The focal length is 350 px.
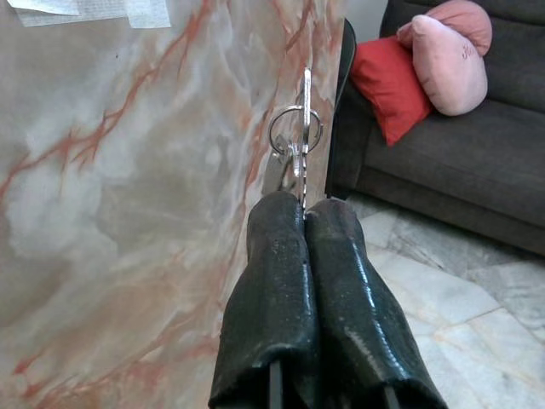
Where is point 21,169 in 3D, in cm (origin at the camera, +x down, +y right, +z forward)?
(-1.8, -12.7, 17.2)

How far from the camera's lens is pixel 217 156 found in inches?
13.04

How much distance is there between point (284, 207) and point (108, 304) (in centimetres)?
22.4

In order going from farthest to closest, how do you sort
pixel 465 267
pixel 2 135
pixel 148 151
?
pixel 465 267, pixel 148 151, pixel 2 135

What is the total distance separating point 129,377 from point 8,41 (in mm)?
277

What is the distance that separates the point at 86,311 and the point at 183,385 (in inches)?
8.73

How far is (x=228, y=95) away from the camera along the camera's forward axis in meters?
0.32

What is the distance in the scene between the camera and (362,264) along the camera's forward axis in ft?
0.22

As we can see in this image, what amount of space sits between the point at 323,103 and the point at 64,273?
46.9 centimetres

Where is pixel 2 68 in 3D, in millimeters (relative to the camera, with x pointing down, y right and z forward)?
(-60, -121, 152)

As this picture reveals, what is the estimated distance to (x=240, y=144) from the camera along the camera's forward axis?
14.39 inches

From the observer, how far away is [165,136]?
0.26 meters

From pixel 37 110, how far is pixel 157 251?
0.497ft

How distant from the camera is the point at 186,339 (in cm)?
38.3

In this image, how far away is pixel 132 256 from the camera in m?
0.27

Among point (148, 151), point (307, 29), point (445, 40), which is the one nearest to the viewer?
point (148, 151)

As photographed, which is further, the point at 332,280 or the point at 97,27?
the point at 97,27

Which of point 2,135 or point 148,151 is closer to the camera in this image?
point 2,135

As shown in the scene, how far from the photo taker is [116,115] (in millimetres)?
213

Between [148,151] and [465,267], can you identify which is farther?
[465,267]

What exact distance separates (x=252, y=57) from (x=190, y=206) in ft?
0.51

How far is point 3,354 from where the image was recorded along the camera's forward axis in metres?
0.19

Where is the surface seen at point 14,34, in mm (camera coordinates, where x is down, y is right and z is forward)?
(-75, -116, 152)
